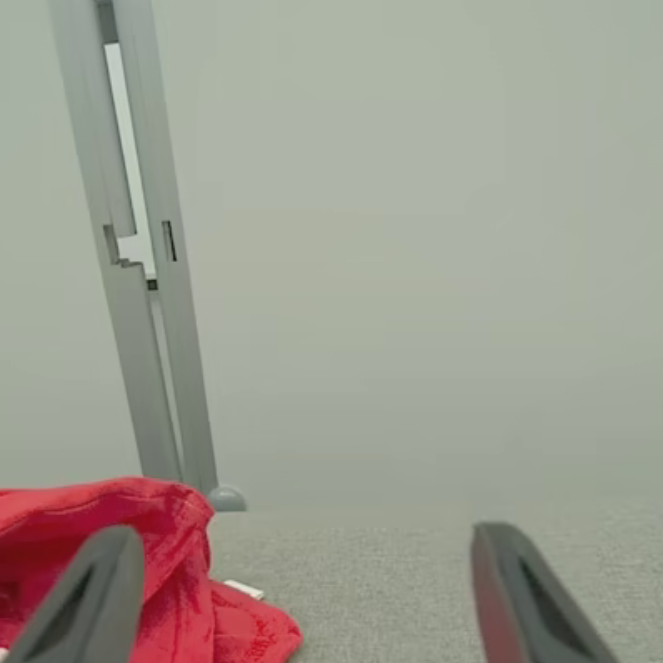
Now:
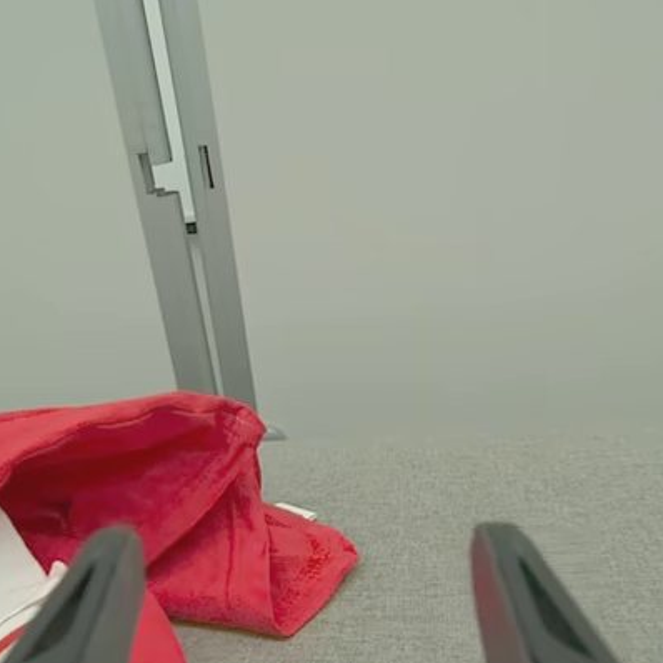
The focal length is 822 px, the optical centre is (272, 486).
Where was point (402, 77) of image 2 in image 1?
[358, 161]
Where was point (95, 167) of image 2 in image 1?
[60, 237]
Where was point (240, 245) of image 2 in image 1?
[202, 317]
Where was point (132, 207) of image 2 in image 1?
[95, 276]
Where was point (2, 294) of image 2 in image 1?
out of view
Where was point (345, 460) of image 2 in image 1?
[295, 536]
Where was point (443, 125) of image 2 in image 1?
[397, 207]
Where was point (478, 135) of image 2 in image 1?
[431, 217]
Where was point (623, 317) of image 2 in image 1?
[570, 391]
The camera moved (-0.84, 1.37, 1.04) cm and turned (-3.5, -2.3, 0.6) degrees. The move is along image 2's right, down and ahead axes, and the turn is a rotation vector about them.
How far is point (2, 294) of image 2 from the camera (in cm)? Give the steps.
Match in image 1: out of view, so can't triangulate
Estimated depth ≈ 78.6 cm
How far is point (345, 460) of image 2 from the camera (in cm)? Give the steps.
Match in image 1: (295, 536)
Lens distortion: small
With the camera's turn undone = (295, 536) rotated by (3.5, 2.3, -0.6) degrees = (328, 485)
Parallax in y = 485 − 460 = 25 px
Pixels from centre = 485 − 486 = -1 px
Depth = (focal length × move down − pixels from centre × move ahead) ÷ parallax = (822 × 1.37 − (-1) × 1.04) ÷ 25 = (1126.14 − (-1.04)) ÷ 25 = 1127.18 ÷ 25 = 45.1 cm
